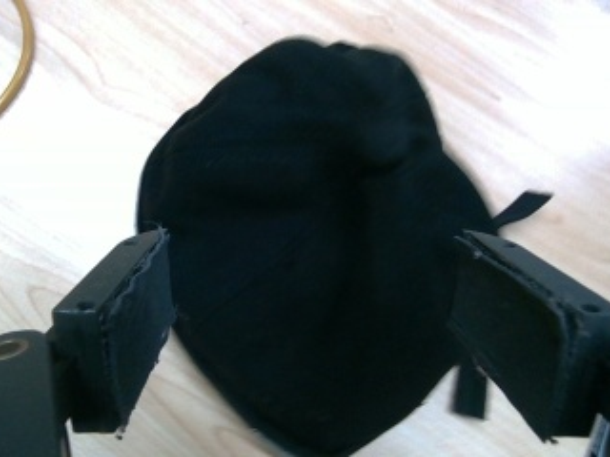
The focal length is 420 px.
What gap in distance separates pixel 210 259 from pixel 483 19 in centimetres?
29.3

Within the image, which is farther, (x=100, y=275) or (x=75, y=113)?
(x=75, y=113)

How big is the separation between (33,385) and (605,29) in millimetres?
448

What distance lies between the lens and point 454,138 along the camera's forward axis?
11.25 inches

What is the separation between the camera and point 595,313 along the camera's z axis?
0.065 m

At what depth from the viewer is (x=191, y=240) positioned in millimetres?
170

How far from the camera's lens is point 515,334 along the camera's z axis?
0.078 metres

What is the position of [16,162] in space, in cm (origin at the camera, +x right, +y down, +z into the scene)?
(-16.0, -3.7, 21.8)

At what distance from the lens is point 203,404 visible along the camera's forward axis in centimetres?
20.2

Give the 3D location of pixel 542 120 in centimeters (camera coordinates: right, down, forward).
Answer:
(16.9, -7.7, 30.7)

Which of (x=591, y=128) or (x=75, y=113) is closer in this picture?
(x=75, y=113)

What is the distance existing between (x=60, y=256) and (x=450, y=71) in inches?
11.09

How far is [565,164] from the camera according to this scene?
0.982 ft

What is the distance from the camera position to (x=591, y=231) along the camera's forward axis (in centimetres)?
28.6

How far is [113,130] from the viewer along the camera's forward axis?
9.27 inches

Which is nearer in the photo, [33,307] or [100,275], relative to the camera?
[100,275]

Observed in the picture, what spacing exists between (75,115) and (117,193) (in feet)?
0.184

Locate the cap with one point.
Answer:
(311, 237)
